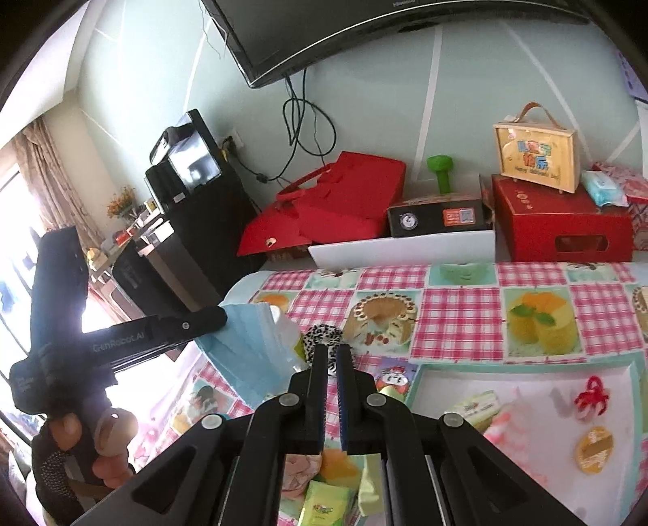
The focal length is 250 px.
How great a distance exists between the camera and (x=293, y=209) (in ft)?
2.194

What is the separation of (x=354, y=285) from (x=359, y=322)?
0.283 feet

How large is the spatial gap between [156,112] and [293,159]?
87.7 cm

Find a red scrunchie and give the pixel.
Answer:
(591, 395)

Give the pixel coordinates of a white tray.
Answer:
(538, 384)

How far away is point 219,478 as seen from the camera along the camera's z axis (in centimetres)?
5.0

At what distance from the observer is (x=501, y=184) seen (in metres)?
0.429

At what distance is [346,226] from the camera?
0.483 m

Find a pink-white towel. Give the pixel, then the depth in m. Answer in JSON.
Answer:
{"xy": [500, 429], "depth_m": 0.137}

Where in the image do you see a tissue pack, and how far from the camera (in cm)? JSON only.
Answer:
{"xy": [476, 407], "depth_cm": 15.5}

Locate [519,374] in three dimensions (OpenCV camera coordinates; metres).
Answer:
(0.200, 0.093, 0.192)

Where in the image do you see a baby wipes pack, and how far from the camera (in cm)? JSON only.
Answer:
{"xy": [393, 374], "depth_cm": 26.4}

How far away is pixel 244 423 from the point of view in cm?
7.1

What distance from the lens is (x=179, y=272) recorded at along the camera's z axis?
34.64 inches

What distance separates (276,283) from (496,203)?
56.3 cm

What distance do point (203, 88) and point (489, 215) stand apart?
1.031 meters

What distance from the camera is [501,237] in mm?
455

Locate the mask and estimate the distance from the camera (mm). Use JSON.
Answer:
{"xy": [251, 356], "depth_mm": 171}

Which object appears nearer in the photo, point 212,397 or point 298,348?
point 298,348

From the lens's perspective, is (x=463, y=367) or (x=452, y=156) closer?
(x=463, y=367)

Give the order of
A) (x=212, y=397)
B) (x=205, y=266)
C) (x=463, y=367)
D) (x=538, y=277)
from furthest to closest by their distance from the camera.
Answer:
(x=205, y=266), (x=212, y=397), (x=538, y=277), (x=463, y=367)

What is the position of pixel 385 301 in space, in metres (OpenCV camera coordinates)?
(0.088, 0.025, 0.376)

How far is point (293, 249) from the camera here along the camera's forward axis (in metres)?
0.752
